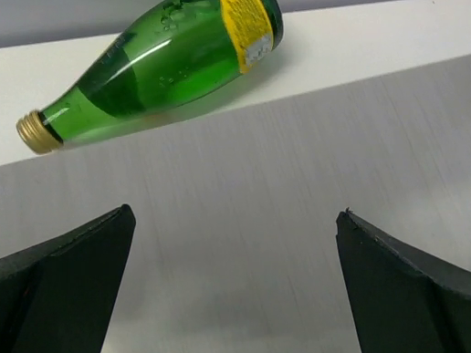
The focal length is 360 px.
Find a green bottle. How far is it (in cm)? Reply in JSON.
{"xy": [207, 34], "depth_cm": 21.1}
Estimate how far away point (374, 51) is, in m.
0.288
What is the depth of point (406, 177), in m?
0.193
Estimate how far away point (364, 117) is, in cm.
20.3
